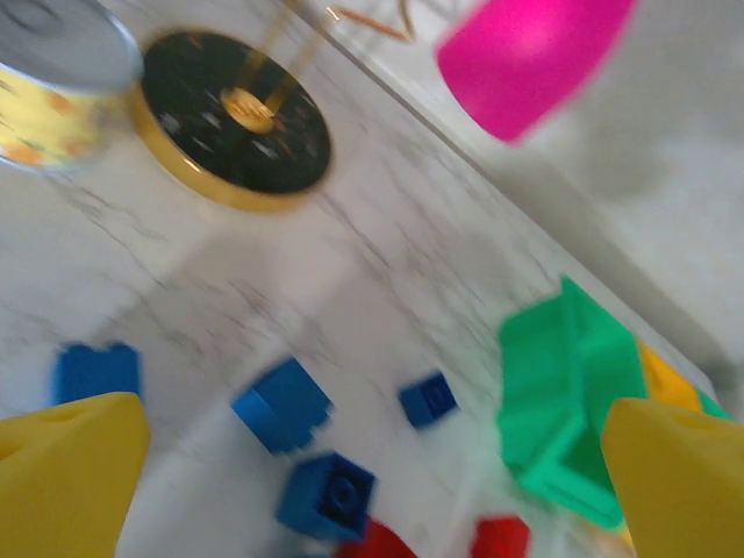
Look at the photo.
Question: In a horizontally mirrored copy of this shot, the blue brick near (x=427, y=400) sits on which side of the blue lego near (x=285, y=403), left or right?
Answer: Left

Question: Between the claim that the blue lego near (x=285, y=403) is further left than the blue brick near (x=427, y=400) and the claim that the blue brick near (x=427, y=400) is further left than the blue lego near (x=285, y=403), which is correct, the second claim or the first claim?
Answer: The first claim

